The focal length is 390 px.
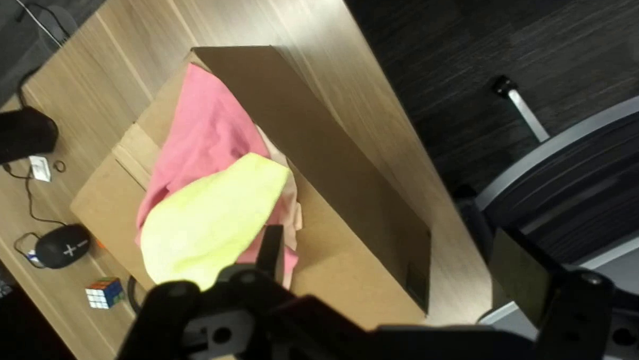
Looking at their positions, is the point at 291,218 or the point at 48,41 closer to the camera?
the point at 291,218

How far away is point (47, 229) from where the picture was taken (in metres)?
1.064

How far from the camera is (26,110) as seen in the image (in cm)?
91.8

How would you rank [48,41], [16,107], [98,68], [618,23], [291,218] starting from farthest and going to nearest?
[48,41] > [618,23] > [16,107] > [98,68] > [291,218]

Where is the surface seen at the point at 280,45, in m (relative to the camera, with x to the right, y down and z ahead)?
(-0.072, -0.246, 0.718)

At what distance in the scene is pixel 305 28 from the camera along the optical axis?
2.280ft

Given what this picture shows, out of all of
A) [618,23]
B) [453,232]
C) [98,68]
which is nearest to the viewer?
[453,232]

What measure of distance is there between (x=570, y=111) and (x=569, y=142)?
54.9 centimetres

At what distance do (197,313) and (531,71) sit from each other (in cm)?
141.1

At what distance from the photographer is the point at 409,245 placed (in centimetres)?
61.5

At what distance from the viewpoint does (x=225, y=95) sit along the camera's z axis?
486mm

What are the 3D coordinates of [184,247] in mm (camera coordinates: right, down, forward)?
(-157, 79, 452)

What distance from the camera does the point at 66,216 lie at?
102.7 centimetres

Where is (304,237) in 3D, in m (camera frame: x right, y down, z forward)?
(-0.021, 0.078, 0.524)

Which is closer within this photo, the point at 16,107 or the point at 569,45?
the point at 16,107

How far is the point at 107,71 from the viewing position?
846mm

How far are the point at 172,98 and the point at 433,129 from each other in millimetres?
1076

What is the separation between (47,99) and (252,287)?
1.046 meters

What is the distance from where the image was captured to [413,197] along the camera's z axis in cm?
73.8

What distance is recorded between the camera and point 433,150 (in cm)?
142.5

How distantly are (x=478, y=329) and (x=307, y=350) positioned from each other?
0.147 ft

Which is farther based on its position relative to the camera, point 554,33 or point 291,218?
point 554,33

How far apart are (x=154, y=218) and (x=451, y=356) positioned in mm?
448
